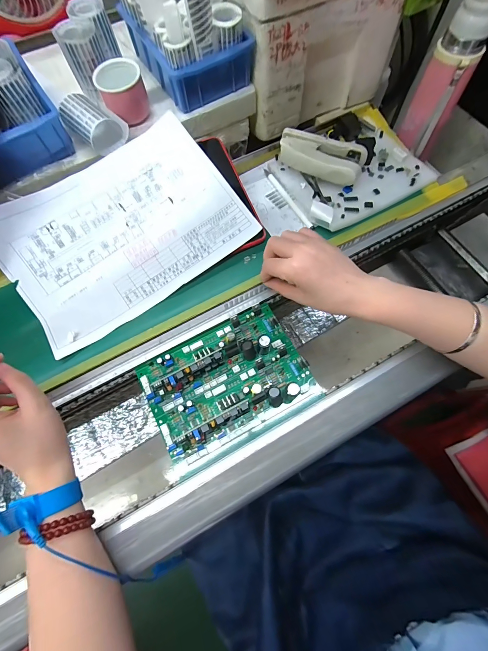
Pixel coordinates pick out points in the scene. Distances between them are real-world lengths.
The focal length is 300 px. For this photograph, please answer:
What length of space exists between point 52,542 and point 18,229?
1.128ft

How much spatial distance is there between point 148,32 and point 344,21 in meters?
0.279

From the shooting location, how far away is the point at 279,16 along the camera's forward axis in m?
0.390

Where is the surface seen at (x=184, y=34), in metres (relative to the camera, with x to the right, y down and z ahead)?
(-0.074, -0.362, 0.373)

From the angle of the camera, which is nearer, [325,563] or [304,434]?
[304,434]

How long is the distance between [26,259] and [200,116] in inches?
12.54

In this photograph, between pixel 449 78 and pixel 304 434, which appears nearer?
pixel 304 434

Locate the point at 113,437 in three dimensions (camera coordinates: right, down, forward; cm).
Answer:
(-18.2, 15.6, 41.9)

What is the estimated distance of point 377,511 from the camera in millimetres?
386

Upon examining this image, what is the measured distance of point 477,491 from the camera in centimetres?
54.7

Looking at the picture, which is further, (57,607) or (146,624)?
(146,624)

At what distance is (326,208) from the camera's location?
389mm

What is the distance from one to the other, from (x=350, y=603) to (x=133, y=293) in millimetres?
449

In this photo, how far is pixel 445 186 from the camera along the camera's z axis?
42.7cm

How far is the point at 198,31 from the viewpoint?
0.373m

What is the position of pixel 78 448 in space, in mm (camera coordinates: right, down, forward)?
(-227, 169, 412)

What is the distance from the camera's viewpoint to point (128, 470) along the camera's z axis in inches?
16.15

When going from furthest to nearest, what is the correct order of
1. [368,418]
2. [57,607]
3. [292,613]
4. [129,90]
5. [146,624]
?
1. [146,624]
2. [129,90]
3. [292,613]
4. [368,418]
5. [57,607]

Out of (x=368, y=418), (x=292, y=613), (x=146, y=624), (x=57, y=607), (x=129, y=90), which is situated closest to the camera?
(x=57, y=607)

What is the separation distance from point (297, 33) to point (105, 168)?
12.74 inches

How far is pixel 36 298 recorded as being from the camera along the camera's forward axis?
0.374 metres

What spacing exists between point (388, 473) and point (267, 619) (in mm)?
238

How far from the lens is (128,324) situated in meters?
0.367
